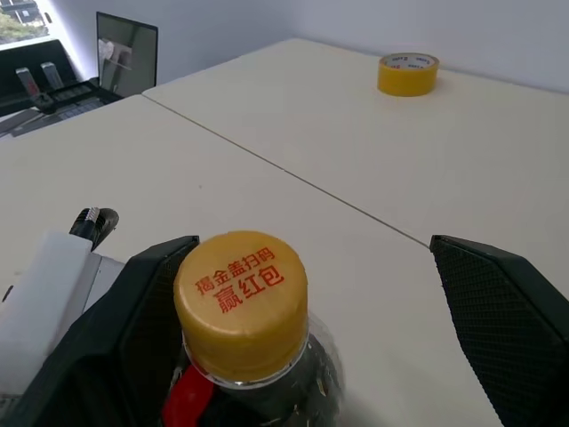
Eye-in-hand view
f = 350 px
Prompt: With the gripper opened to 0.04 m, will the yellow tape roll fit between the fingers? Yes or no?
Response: no

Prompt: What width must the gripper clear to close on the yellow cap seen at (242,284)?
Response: 0.027 m

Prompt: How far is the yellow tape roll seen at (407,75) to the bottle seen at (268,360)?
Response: 0.501 m

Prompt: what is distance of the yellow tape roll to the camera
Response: 0.484 m

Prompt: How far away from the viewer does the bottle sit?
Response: 0.074 m

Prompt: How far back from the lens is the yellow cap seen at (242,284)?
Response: 0.073 m

